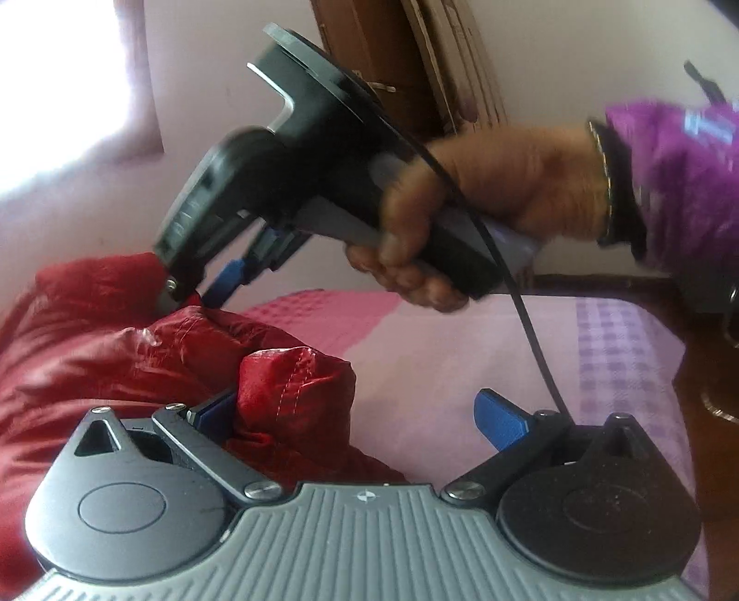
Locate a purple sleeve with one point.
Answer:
(679,180)

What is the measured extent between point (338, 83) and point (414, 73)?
111.6cm

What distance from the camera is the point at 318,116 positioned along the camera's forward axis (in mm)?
149

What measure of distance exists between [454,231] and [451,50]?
1.198 meters

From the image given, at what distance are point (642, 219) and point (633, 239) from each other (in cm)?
1.6

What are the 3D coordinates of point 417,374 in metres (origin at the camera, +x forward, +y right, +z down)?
(0.334, 0.048, 0.064)

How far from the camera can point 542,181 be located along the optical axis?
15.9 centimetres

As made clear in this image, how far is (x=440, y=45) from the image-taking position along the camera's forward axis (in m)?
0.948

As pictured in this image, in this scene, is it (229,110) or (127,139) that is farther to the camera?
(229,110)

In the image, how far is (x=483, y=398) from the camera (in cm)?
12.6

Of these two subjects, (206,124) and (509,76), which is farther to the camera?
(509,76)

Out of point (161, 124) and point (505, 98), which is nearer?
point (161, 124)

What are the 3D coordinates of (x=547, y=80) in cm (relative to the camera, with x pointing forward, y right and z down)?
(95.4, 67.3, -86.2)

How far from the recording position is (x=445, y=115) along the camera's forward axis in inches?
40.98

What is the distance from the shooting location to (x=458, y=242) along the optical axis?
0.170m

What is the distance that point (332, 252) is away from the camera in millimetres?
763

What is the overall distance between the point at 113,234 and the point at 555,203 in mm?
545

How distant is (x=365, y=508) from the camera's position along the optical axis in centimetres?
5.5
